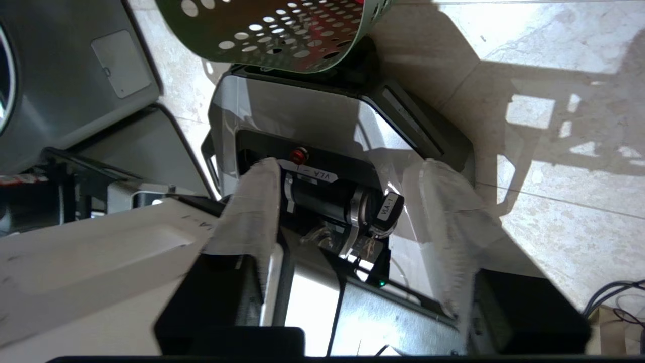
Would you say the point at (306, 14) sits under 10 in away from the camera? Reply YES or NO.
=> NO
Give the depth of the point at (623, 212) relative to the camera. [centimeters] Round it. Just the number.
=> 56
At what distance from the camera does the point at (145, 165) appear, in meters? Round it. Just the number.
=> 1.10
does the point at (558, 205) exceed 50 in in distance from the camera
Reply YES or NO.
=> NO
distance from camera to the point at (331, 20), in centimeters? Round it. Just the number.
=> 45
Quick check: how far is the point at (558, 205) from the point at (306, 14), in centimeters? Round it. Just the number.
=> 58
